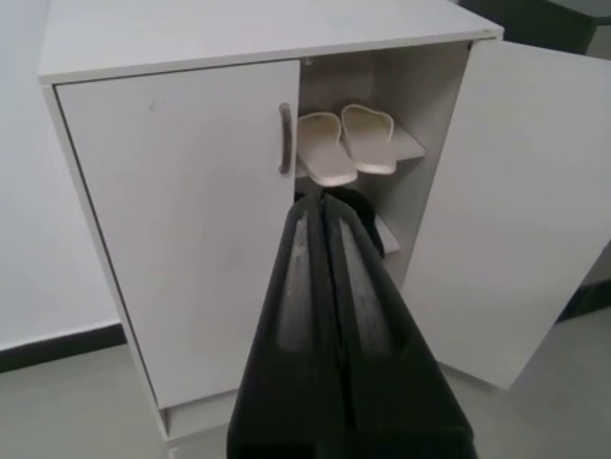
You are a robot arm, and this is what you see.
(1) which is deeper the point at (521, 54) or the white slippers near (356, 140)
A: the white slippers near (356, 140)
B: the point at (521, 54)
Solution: A
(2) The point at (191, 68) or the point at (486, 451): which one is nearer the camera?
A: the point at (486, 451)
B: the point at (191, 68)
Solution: B
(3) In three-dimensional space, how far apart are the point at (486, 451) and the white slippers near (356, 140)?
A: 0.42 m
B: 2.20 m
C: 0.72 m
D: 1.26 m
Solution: C
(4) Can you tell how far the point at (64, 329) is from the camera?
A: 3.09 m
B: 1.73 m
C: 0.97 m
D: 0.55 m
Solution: C
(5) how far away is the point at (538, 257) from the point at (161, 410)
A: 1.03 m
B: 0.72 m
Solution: B
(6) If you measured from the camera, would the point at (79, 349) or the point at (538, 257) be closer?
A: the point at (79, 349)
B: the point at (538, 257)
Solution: B
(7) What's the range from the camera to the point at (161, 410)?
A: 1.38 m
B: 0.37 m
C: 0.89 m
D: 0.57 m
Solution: C
